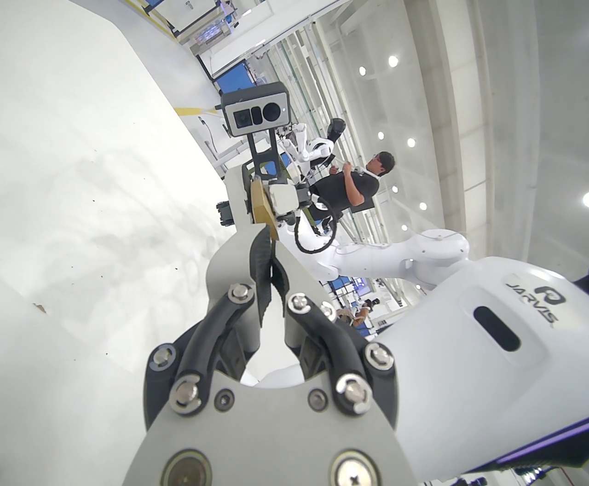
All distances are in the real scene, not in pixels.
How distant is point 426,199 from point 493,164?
1.51 metres

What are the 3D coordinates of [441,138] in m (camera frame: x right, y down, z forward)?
(2.751, -1.804, 3.554)

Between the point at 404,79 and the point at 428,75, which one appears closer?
the point at 428,75

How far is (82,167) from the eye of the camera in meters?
0.22

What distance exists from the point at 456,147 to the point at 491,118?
0.56 metres

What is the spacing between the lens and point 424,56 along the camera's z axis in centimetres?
304.2

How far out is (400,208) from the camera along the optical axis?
541.5 cm

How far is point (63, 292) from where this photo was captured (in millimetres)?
159

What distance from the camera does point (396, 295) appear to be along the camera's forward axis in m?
4.76

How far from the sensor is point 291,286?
0.10 m

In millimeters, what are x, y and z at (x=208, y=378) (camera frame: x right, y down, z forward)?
(-20, 39, 63)

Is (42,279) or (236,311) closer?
(236,311)

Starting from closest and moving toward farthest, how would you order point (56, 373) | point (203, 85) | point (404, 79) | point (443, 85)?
1. point (56, 373)
2. point (443, 85)
3. point (404, 79)
4. point (203, 85)

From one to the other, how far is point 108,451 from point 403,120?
17.562 feet

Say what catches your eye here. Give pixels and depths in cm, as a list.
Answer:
- gold lock (259, 207): 13.2 cm
- white table (91, 183): 22.8 cm

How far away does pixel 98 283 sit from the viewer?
189 mm

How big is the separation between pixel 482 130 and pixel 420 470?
443.6 centimetres

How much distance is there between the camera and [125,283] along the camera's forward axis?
0.21 metres
